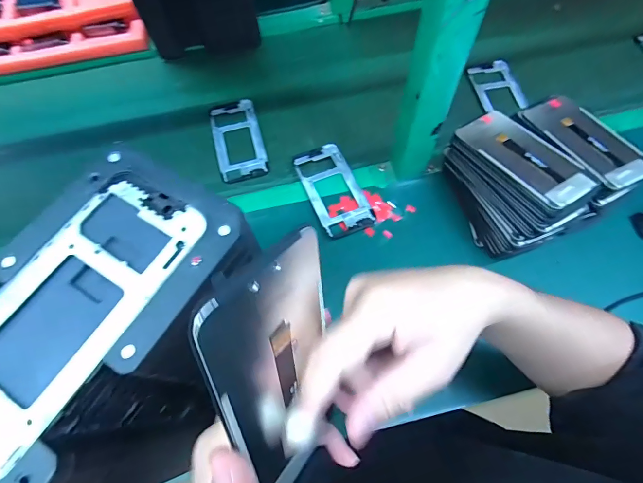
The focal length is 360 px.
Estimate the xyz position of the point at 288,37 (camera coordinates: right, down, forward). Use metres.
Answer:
(-0.063, -0.391, 0.687)

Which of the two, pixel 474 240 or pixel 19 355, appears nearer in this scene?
pixel 19 355

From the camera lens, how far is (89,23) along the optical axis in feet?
2.176

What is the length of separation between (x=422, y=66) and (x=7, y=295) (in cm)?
38.0

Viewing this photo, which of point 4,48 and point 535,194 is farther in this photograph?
point 4,48

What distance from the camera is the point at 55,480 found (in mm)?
159

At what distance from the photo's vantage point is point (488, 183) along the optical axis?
43.9 centimetres

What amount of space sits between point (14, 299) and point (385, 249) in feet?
1.293

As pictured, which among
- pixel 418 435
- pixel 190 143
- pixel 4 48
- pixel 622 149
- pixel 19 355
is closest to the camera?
pixel 19 355

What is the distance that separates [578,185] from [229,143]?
484mm

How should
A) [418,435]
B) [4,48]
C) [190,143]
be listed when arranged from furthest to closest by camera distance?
1. [4,48]
2. [190,143]
3. [418,435]

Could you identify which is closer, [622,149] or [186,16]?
[622,149]

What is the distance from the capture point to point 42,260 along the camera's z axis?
201 mm

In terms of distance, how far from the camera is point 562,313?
0.286 meters

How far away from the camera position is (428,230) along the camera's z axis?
0.499m

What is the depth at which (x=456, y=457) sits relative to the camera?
0.959 ft

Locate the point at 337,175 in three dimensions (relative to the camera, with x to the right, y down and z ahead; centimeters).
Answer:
(2.5, -9.9, 53.8)

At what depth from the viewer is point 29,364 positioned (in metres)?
0.183

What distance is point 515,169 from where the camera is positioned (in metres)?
0.407

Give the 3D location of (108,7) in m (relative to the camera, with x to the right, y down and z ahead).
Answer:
(-0.393, -0.431, 0.659)

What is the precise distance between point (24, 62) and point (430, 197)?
0.767 meters

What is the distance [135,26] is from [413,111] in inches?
22.64

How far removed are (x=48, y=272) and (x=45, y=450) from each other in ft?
0.295
